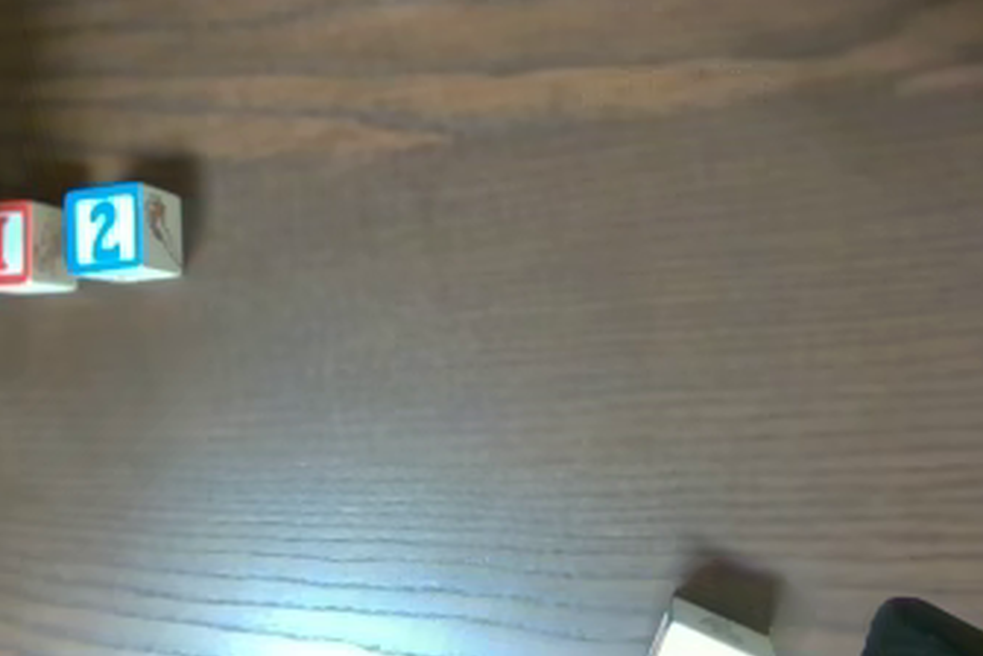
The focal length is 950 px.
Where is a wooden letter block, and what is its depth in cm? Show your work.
Position in the image: (124, 247)
Edge pixels: (68, 232), (182, 232)
Size in the image = 182 - 68 = 114 px
Actual size ≈ 3.9 cm
Depth = focal length × actual size / size in the image = 950 × 3.9 / 114 = 32.5 cm
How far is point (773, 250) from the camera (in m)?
0.293
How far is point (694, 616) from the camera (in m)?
0.279
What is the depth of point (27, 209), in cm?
33.3
